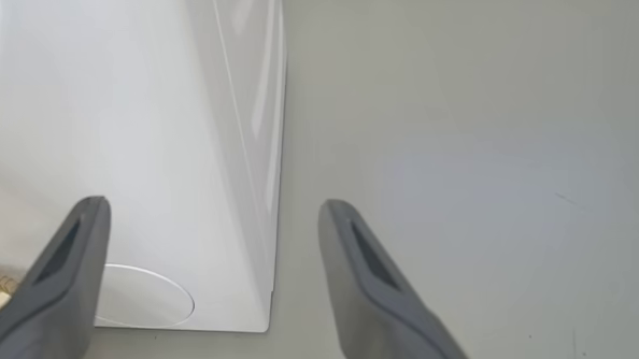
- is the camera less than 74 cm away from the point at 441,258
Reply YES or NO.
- YES
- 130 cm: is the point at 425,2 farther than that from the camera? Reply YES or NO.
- NO
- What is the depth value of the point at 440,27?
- Roughly 72.1 cm
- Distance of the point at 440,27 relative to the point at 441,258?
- Roughly 34.6 cm
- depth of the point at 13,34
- Roughly 21.1 cm
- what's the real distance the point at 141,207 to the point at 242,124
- Roughly 8.1 cm
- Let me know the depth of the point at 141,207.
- Roughly 31.1 cm
